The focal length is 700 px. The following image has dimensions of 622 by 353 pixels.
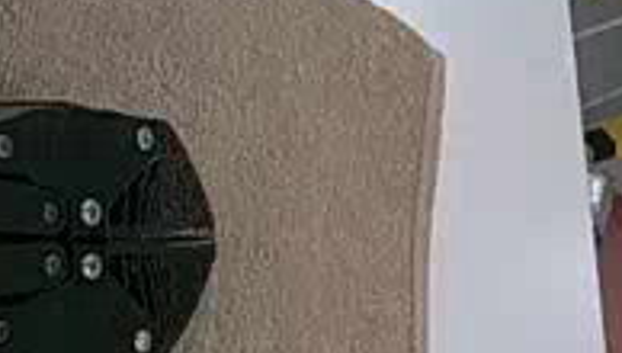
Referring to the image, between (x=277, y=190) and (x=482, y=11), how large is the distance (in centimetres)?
20.9

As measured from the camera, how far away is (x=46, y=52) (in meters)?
0.230

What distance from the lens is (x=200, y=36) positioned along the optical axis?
26.8 cm

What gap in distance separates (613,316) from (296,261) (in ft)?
7.769

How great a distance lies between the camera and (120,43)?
246 millimetres

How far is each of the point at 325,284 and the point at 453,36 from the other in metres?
0.177

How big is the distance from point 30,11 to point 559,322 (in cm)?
29.2

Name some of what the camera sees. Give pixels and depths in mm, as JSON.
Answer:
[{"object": "towel", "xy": [315, 271], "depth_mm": 270}]

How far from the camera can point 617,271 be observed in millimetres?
2424

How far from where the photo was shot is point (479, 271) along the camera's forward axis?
33.7 centimetres

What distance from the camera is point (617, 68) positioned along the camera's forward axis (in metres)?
2.158

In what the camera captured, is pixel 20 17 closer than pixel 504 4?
Yes

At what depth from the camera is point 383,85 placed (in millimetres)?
325

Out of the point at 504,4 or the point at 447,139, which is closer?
the point at 447,139

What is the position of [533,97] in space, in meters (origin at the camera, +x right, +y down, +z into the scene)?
(0.139, -0.050, 0.423)

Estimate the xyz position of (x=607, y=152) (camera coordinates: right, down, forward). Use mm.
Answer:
(974, -85, 2176)

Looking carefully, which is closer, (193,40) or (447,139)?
(193,40)

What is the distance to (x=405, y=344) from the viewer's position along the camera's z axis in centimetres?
28.7
